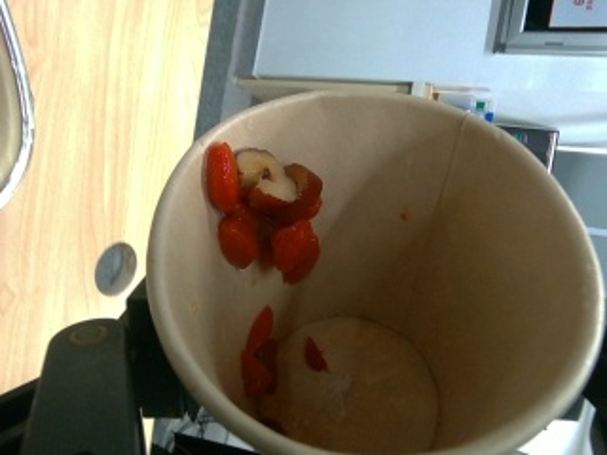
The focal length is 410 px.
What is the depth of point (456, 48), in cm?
132.3
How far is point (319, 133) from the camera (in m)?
0.11
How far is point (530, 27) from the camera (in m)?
1.23
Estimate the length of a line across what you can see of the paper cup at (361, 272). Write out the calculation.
Physical size ≈ 7.7 cm
Edge pixels: (148, 271), (598, 275)
Size in pixels = √((598 − 148)² + (275 − 271)²) = 450 px
